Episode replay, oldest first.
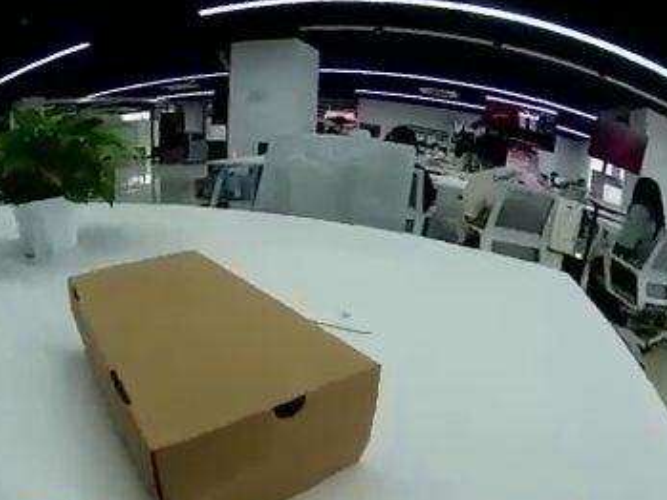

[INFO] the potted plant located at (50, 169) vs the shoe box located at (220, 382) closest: shoe box
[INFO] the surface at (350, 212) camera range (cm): 112.4
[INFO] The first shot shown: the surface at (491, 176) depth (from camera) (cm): 239.0
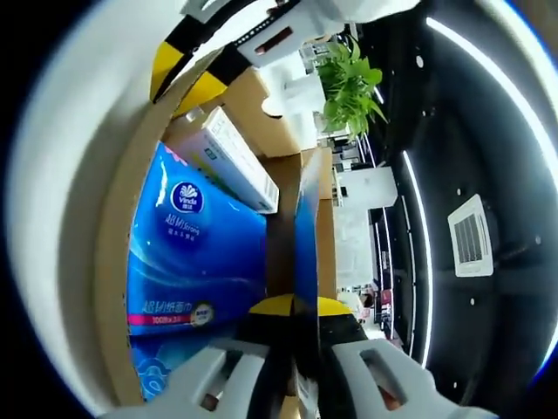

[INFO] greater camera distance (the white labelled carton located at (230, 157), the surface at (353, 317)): white labelled carton located at (230, 157)
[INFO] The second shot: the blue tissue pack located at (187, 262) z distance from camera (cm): 8.3
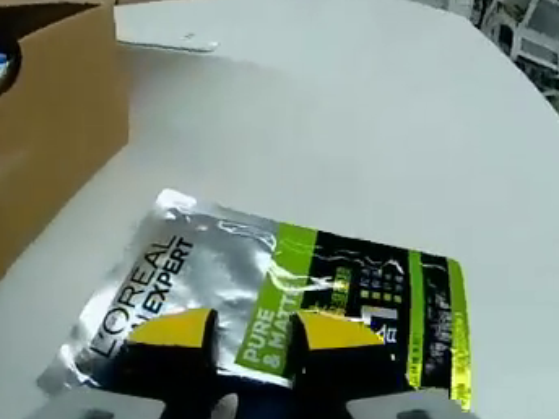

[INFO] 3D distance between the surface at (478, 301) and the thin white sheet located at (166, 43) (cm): 36.9
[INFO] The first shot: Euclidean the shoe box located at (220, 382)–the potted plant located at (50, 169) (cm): 69.1
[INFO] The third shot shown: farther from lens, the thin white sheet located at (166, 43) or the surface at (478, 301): thin white sheet located at (166, 43)
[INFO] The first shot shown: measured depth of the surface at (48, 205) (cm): 66.5
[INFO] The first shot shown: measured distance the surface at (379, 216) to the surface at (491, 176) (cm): 161.0
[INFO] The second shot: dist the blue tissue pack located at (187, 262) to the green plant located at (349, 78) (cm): 62.5
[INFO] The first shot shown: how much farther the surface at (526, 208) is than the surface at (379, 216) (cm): 116.4
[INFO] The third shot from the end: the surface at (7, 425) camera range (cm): 24.5
